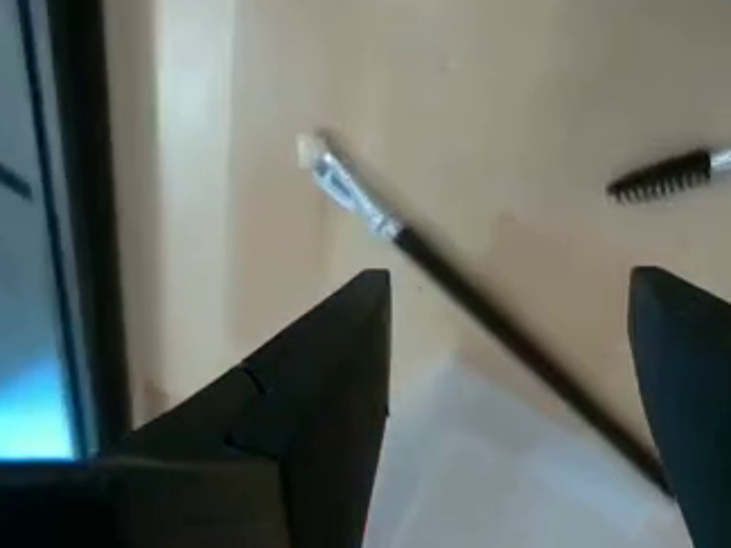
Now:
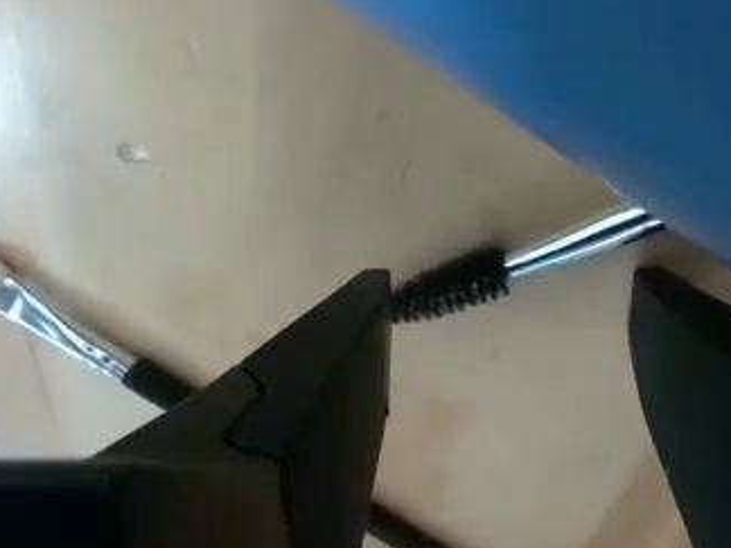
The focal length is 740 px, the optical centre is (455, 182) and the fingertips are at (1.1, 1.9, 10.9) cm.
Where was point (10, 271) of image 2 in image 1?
[329, 149]
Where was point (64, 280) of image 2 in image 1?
[365, 159]
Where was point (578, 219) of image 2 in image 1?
out of view
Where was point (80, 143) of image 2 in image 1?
[407, 54]
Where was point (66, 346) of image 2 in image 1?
[356, 211]
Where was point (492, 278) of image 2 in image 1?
[698, 171]
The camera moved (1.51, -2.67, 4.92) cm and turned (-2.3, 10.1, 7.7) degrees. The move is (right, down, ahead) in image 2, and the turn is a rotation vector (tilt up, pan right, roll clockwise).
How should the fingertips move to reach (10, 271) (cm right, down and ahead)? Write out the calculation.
In image 1: (329, 149)
Lens distortion: small
Without the rotation = (329, 149) rotated by (2.3, -10.1, -7.7) degrees = (183, 144)
Shift in x = 183 − 10 = 173 px
Pixels from centre = 183 − 455 = -272 px
Depth = (focal length × move right − pixels from centre × move ahead) ÷ shift = (740 × 1.51 − (-272) × 4.92) ÷ 173 = (1117.4 − (-1338.24)) ÷ 173 = 2455.64 ÷ 173 = 14.2 cm
Right of the camera = (x − centre x) × depth ÷ focal length = (10 − 455) × 14.2 ÷ 740 = -8.5 cm
Down from the camera = (y − centre y) × depth ÷ focal length = (271 − 182) × 14.2 ÷ 740 = 1.7 cm
Offset = (right, down, depth) − fingertips = (-8.5, 1.7, 14.2) − (1.1, 1.9, 10.9) = (-9.6, -0.2, 3.3) cm
Between the fingers? no
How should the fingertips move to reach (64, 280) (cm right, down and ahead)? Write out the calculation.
In image 1: (365, 159)
Lens distortion: small
Without the rotation = (365, 159) rotated by (2.3, -10.1, -7.7) degrees = (224, 150)
Shift in x = 224 − 64 = 160 px
Pixels from centre = 224 − 455 = -231 px
Depth = (focal length × move right − pixels from centre × move ahead) ÷ shift = (740 × 1.51 − (-231) × 4.92) ÷ 160 = (1117.4 − (-1136.52)) ÷ 160 = 2253.92 ÷ 160 = 14.1 cm
Right of the camera = (x − centre x) × depth ÷ focal length = (64 − 455) × 14.1 ÷ 740 = -7.5 cm
Down from the camera = (y − centre y) × depth ÷ focal length = (280 − 182) × 14.1 ÷ 740 = 1.9 cm
Offset = (right, down, depth) − fingertips = (-7.5, 1.9, 14.1) − (1.1, 1.9, 10.9) = (-8.6, 0.0, 3.2) cm
Between the fingers? no
